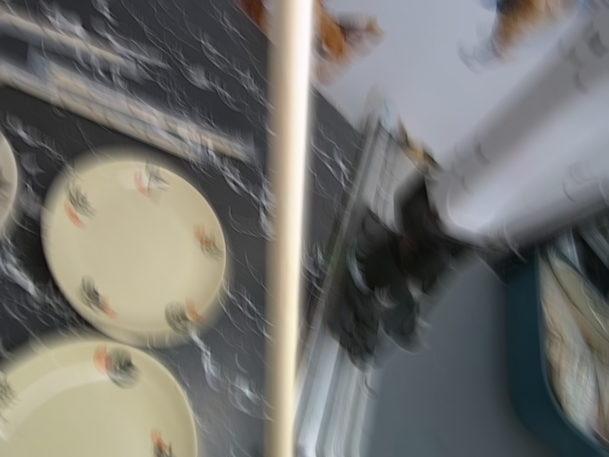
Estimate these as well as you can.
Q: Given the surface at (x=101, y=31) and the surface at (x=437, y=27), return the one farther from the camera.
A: The surface at (x=437, y=27).
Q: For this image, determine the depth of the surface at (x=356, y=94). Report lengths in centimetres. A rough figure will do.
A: Roughly 72 cm.
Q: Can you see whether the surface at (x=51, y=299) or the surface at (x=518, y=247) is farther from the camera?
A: The surface at (x=518, y=247).
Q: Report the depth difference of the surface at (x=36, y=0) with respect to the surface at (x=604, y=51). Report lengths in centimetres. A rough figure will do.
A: Roughly 10 cm.
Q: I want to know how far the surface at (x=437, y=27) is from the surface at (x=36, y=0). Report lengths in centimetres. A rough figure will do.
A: Roughly 50 cm.
